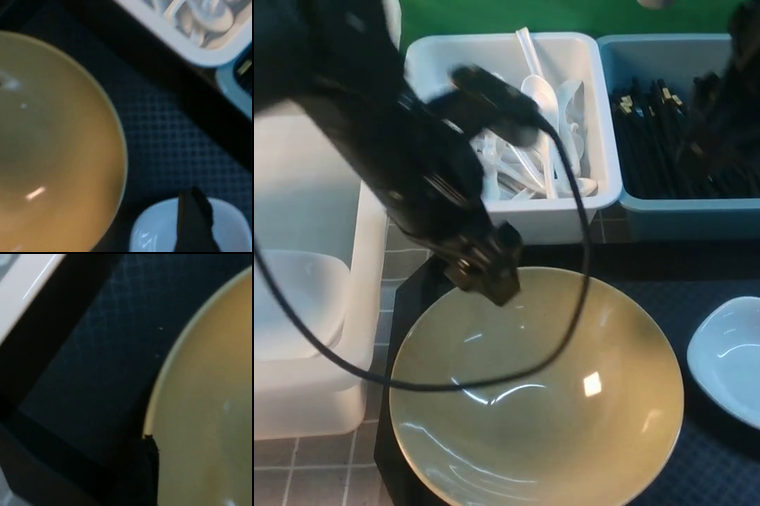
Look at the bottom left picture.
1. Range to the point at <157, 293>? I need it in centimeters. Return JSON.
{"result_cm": 25.9}
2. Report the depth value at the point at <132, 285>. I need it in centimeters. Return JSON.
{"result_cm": 25.7}
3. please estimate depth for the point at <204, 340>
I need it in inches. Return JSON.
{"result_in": 7.8}
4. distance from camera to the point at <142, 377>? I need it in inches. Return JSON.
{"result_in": 10.0}
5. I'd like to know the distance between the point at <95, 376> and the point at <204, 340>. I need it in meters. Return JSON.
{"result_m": 0.092}
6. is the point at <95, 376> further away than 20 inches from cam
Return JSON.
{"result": false}
